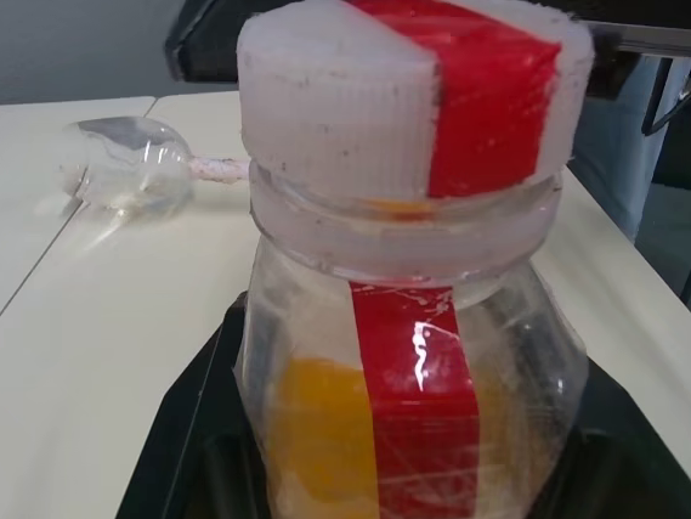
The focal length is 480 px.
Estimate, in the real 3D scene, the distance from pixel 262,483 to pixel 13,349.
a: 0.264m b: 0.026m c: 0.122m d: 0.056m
a
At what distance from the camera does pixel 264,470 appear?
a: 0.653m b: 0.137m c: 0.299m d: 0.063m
d
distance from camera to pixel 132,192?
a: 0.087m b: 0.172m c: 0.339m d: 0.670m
c
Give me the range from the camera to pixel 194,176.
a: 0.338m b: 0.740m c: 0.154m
a
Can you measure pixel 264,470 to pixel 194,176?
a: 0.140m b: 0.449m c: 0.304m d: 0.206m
c
